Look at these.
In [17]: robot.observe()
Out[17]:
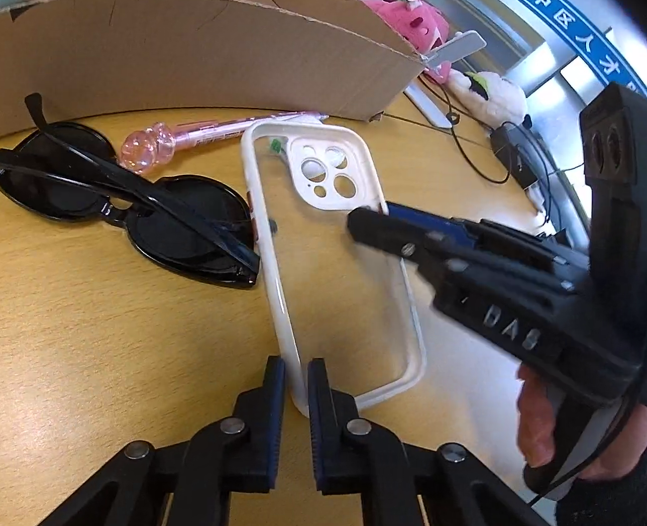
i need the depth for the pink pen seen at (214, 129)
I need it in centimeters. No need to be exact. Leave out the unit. 15
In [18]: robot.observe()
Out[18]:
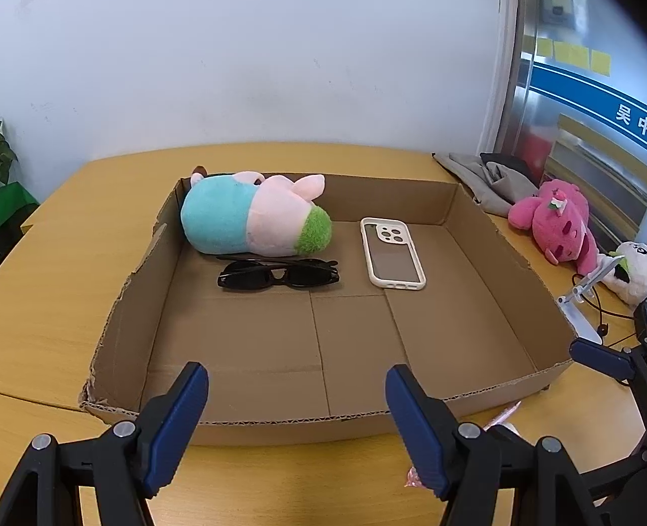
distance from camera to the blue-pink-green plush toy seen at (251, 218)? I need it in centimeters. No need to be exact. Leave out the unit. 34
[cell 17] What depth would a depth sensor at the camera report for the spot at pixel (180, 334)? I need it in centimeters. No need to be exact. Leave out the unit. 11
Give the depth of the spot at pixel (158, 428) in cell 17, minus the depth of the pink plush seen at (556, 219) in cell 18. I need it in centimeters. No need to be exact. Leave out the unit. -37
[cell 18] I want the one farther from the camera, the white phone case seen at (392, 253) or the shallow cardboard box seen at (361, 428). white phone case
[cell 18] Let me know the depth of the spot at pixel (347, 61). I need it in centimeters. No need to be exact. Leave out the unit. 73
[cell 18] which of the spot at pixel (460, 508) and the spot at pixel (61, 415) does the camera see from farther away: spot at pixel (61, 415)
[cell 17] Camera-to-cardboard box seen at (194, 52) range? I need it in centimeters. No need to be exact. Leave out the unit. 12
